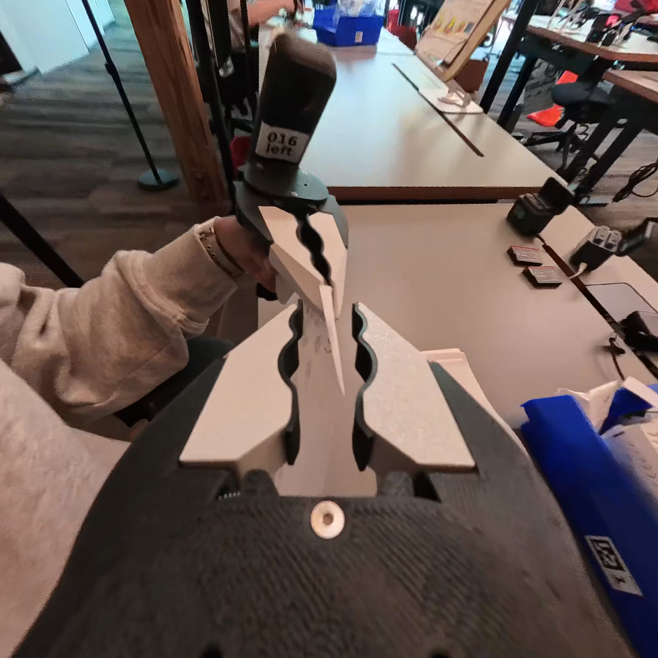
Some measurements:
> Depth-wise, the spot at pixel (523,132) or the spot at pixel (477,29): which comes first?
The spot at pixel (477,29) is closest.
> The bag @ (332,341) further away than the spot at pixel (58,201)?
No
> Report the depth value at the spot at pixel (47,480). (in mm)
It's 157 mm away.
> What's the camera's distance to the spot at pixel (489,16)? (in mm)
729 mm, roughly.
